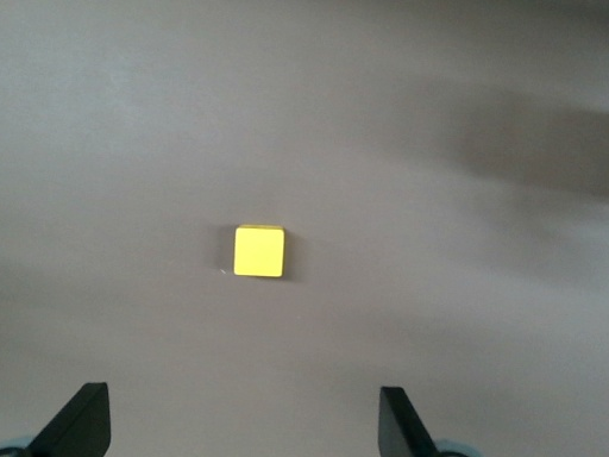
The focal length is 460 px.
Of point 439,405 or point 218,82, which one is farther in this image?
point 439,405

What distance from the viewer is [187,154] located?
0.51 metres

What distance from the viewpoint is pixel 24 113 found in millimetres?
503

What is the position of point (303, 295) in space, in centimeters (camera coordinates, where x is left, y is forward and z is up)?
(0.1, 52.9, -7.7)

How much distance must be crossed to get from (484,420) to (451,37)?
17.26 inches

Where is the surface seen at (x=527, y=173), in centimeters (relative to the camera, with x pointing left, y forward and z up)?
(-24.8, 52.6, 6.2)

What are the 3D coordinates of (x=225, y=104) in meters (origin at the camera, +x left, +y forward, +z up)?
(0.089, 0.509, 0.139)

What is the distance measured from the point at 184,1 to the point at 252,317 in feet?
1.18

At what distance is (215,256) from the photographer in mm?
523

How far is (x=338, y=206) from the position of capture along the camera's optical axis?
52.2 centimetres

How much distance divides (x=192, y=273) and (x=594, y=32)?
1.697ft

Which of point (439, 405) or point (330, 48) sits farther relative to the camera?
point (439, 405)

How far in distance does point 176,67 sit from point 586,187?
47.8 centimetres

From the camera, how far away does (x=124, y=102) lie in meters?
0.51

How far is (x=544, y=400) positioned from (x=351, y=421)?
0.23m

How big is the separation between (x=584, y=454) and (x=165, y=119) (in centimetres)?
62.1

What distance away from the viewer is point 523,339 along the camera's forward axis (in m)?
0.54

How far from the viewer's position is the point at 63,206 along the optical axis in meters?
0.51

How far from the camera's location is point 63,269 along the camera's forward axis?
51.8 cm

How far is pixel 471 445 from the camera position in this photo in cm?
54.8
